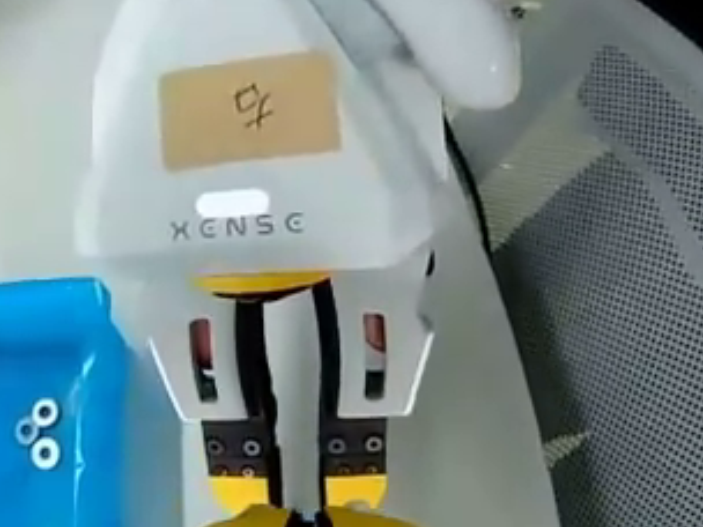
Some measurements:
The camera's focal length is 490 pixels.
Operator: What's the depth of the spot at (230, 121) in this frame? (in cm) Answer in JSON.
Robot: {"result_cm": 6.7}
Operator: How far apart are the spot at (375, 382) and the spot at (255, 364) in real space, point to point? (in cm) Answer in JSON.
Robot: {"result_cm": 3.8}
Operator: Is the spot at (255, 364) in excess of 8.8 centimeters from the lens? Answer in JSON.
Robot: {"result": true}
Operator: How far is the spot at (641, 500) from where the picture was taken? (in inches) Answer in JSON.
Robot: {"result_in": 7.7}
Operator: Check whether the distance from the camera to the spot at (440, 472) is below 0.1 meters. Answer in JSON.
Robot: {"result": false}
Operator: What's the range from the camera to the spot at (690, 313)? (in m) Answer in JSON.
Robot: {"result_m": 0.206}
